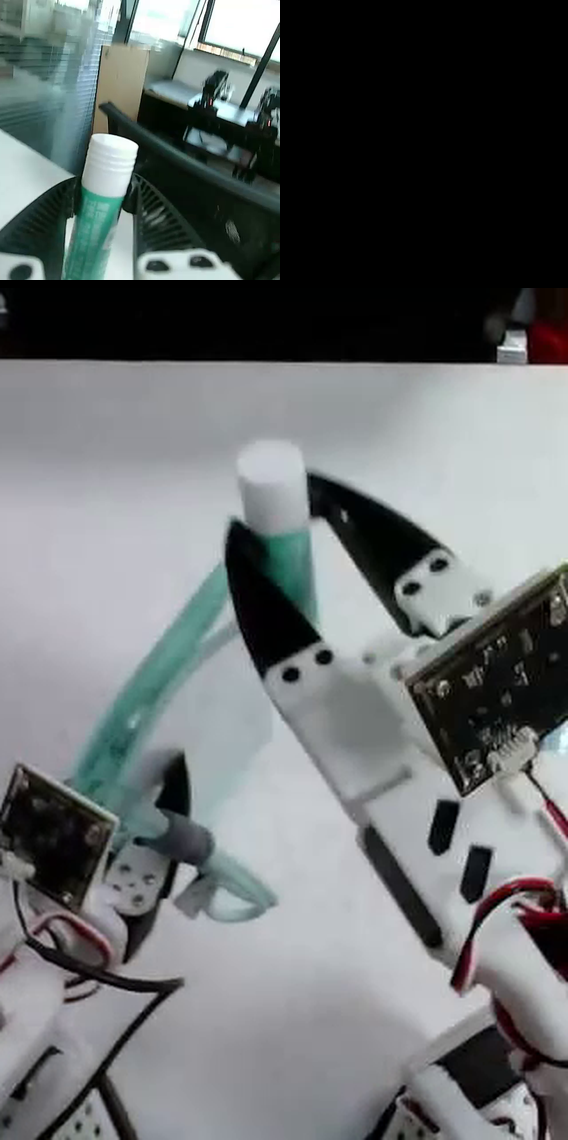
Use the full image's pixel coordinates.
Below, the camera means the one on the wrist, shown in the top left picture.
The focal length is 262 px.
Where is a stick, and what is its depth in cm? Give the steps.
Position in the image: (103, 199)
Opposite edges: (79, 205), (119, 214)
Apparent span = √((119 - 79)² + (214 - 205)²) = 41 px
Real span ≈ 2.0 cm
Distance from the camera = focal length × real span / apparent span = 262 × 2.0 / 41 = 12.8 cm
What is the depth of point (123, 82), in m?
1.199
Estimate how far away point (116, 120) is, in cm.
52.0
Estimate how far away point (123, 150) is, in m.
0.120
